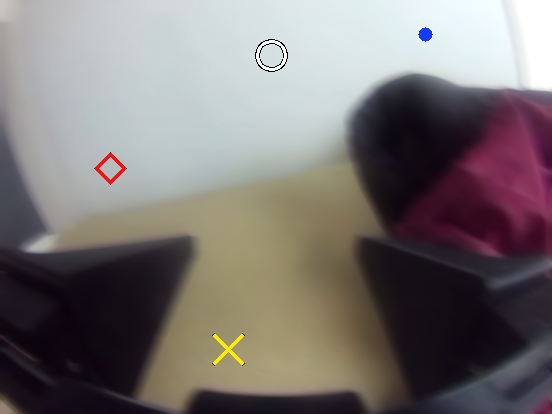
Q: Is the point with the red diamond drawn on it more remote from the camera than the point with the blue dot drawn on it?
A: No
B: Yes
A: B: Yes
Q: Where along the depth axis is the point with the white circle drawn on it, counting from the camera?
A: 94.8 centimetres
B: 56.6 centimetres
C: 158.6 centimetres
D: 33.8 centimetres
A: B: 56.6 centimetres
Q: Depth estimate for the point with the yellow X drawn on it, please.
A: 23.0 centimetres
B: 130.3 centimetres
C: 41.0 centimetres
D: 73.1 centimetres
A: A: 23.0 centimetres
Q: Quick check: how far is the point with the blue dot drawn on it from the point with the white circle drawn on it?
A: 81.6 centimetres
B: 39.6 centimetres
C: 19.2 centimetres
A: B: 39.6 centimetres
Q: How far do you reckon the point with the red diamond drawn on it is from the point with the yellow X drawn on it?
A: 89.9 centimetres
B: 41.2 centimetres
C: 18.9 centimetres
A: A: 89.9 centimetres
